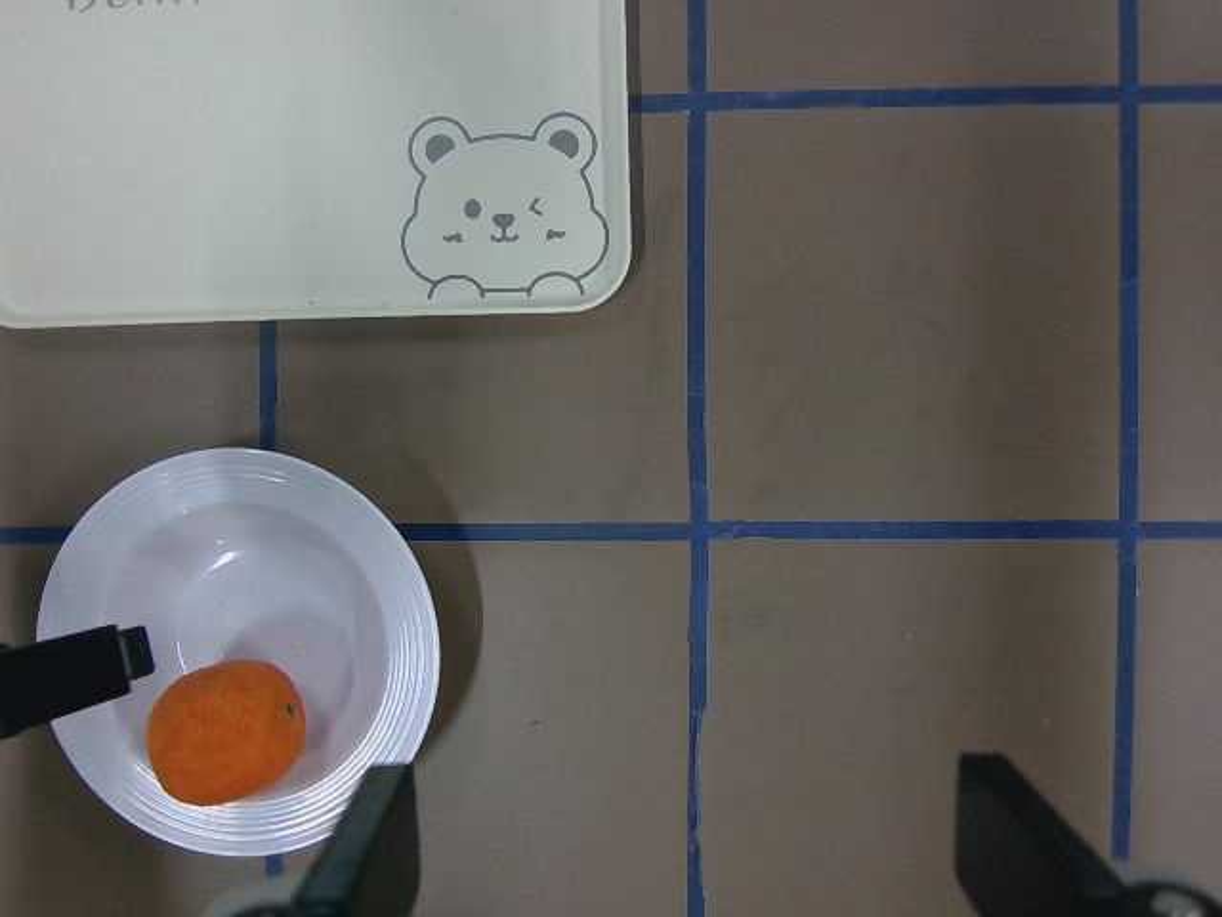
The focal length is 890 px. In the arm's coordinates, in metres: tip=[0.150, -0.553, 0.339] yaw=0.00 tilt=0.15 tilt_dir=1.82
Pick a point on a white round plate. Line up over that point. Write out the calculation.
White round plate: pixel (239, 553)
Spot straight below the gripper: (663, 581)
Offset right in the image ≈ -0.238 m
Offset up in the image ≈ 0.023 m
Image right, in the arm's axes = (cos(yaw), sin(yaw)) = (cos(0.00), sin(0.00)) = (1.000, 0.000)
Image up, in the arm's axes = (-sin(yaw), cos(yaw)) = (0.000, 1.000)
Move = offset right × image right + offset up × image up = -0.238 × (1.000, 0.000) + 0.023 × (0.000, 1.000) = (-0.238, 0.023) m
Goal = tip + move = (0.150, -0.553) + (-0.238, 0.023) = (-0.088, -0.530) m
Length of the move = √((-0.238)² + 0.023²) = 0.239 m
Already lined up (within 0.02 m)? 0.239 ≥ 0.02, so no
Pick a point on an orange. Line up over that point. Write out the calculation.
Orange: pixel (226, 726)
Spot straight below the gripper: (663, 581)
Offset right in the image ≈ -0.220 m
Offset up in the image ≈ -0.061 m
Image right, in the arm's axes = (cos(yaw), sin(yaw)) = (cos(0.00), sin(0.00)) = (1.000, 0.000)
Image up, in the arm's axes = (-sin(yaw), cos(yaw)) = (0.000, 1.000)
Move = offset right × image right + offset up × image up = -0.220 × (1.000, 0.000) + (-0.061) × (0.000, 1.000) = (-0.220, -0.061) m
Goal = tip + move = (0.150, -0.553) + (-0.220, -0.061) = (-0.070, -0.614) m
Length of the move = √((-0.220)² + (-0.061)²) = 0.228 m
Already lined up (within 0.02 m)? 0.228 ≥ 0.02, so no
